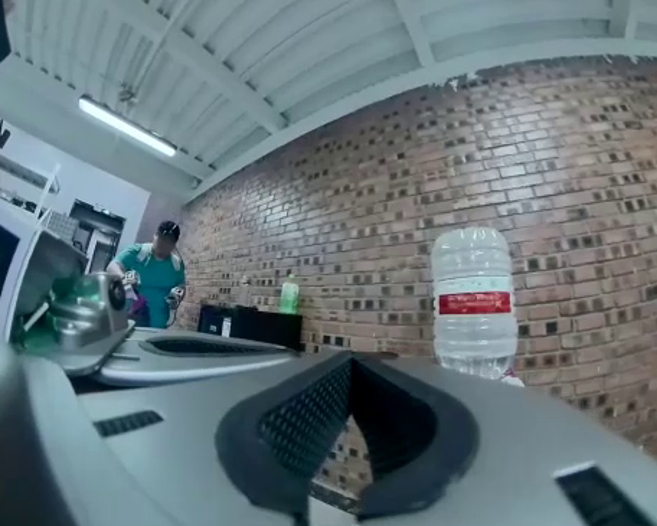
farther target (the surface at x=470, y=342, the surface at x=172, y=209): the surface at x=172, y=209
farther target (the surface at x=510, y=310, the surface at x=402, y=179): the surface at x=402, y=179
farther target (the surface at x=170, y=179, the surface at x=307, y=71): the surface at x=170, y=179
